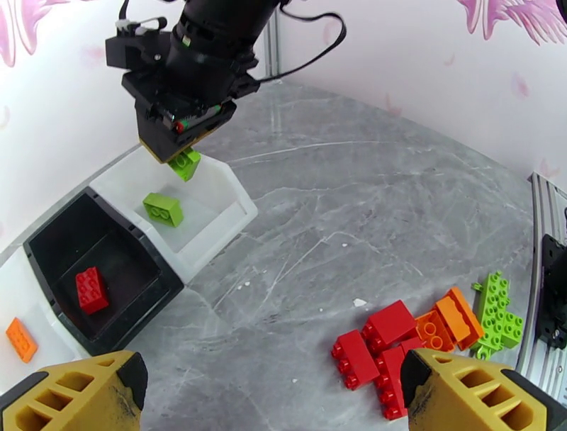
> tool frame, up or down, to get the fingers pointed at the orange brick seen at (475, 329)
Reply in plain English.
In the end effector's frame, the vertical direction toward the orange brick seen at (475, 329) is down.
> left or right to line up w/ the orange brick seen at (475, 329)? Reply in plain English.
Compared with the jaws, the orange brick seen at (475, 329) is off to the right.
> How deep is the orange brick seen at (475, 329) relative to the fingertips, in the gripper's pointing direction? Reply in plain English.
In the pointing direction, the distance still to close between the jaws and the orange brick seen at (475, 329) is 91 mm.
